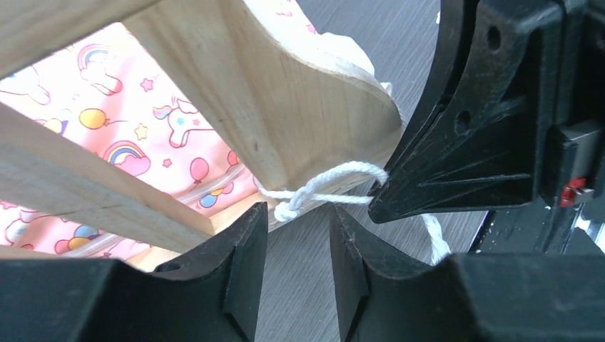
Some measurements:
<question>In this image, is the slat @ (x=59, y=181) less than 15 centimetres from the tips of the fingers?</question>
<answer>yep</answer>
